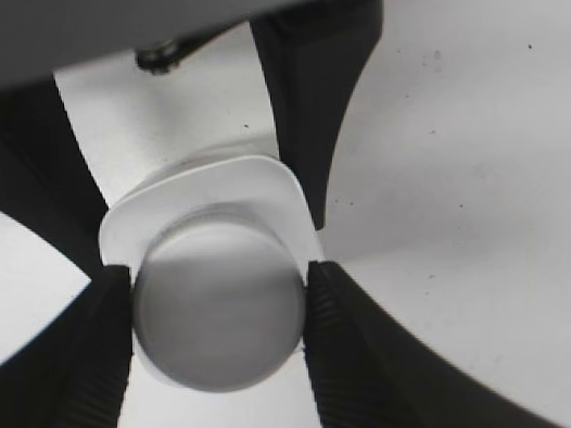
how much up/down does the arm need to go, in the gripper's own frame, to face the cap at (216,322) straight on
2 millimetres down
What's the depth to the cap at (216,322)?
118 millimetres
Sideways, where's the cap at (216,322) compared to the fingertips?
1 millimetre to the left
